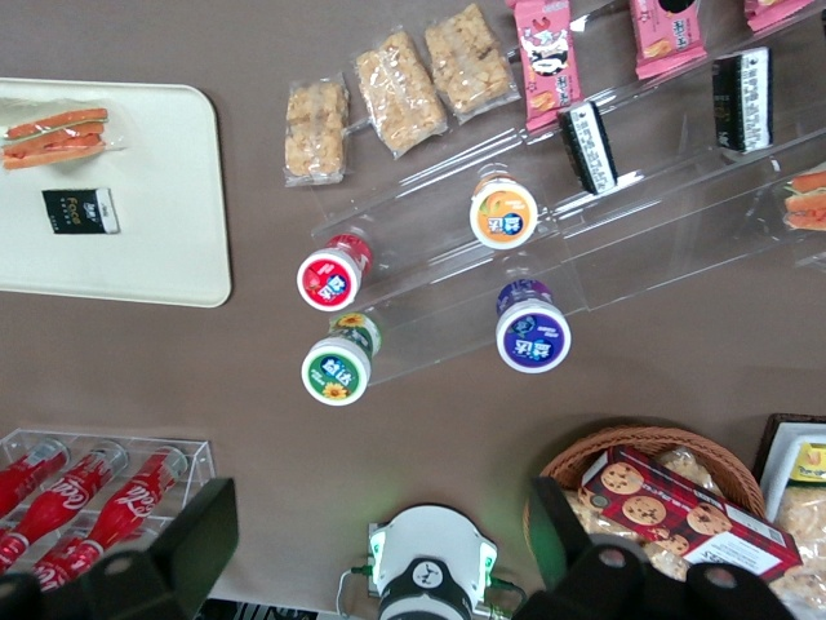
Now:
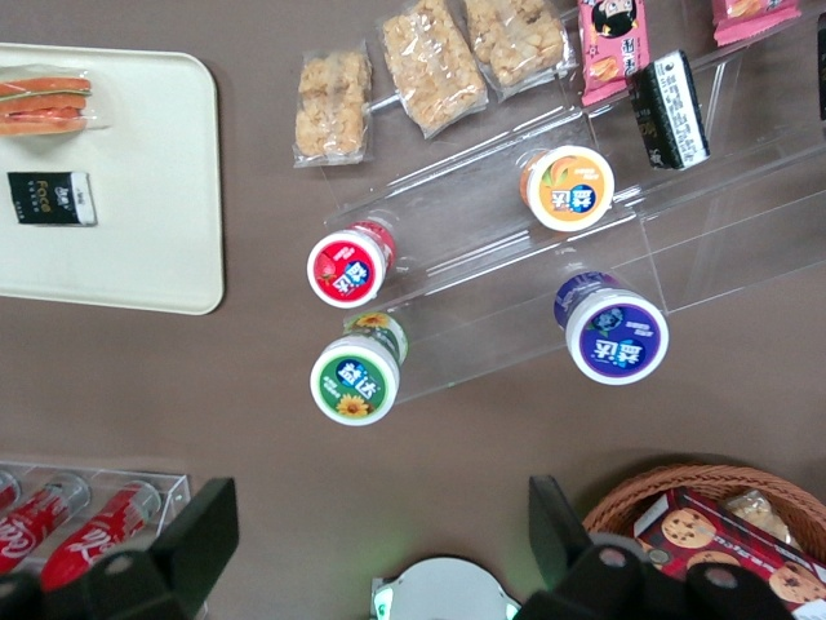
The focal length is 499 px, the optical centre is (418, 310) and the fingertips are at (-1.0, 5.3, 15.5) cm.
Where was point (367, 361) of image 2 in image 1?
[343, 357]
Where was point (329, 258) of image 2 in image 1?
[314, 273]
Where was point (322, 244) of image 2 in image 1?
[308, 262]
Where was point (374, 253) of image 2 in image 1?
[350, 268]
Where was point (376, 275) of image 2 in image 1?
[352, 285]
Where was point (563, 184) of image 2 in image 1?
[496, 212]
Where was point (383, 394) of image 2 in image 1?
[358, 382]
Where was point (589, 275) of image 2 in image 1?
[521, 282]
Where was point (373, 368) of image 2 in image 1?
[349, 363]
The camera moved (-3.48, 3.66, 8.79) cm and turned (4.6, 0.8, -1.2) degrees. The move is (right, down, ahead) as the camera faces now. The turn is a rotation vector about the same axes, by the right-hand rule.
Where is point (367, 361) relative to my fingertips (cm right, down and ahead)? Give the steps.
Match in image 1: (343, 357)
Lens distortion: small
With the camera's turn undone = (343, 357) rotated by (-4.6, -0.8, 1.2) degrees = (334, 396)
Parallax in y = 396 - 361 = 35 px
Pixels from centre = 396 - 310 = 86 px
Depth = (focal length * move down - pixels from centre * move ahead) / parallax = (499 * 3.66 - 86 * 8.79) / 35 = (1826.34 - 755.94) / 35 = 1070.4 / 35 = 30.6 cm
Right of the camera = (x - centre x) * depth / focal length = (367 - 418) * 30.6 / 499 = -3.1 cm
Down from the camera = (y - centre y) * depth / focal length = (361 - 310) * 30.6 / 499 = 3.1 cm
From the fingertips = (right, down, depth) - fingertips = (-3.1, 3.1, 30.6) - (-1.0, 5.3, 15.5) = (-2.1, -2.2, 15.1) cm
If I closed now, would that point be between the fingertips? no
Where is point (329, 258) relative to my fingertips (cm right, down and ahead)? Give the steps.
Match in image 1: (314, 273)
Lens distortion: small
With the camera's turn undone = (314, 273) rotated by (-4.6, -0.8, 1.2) degrees = (307, 311)
Parallax in y = 311 - 258 = 53 px
Pixels from centre = 311 - 310 = 1 px
Depth = (focal length * move down - pixels from centre * move ahead) / parallax = (499 * 3.66 - 1 * 8.79) / 53 = (1826.34 - 8.79) / 53 = 1817.55 / 53 = 34.3 cm
Right of the camera = (x - centre x) * depth / focal length = (329 - 418) * 34.3 / 499 = -6.1 cm
Down from the camera = (y - centre y) * depth / focal length = (258 - 310) * 34.3 / 499 = -3.6 cm
From the fingertips = (right, down, depth) - fingertips = (-6.1, -3.6, 34.3) - (-1.0, 5.3, 15.5) = (-5.1, -8.9, 18.8) cm
If I closed now, would that point be between the fingertips? no
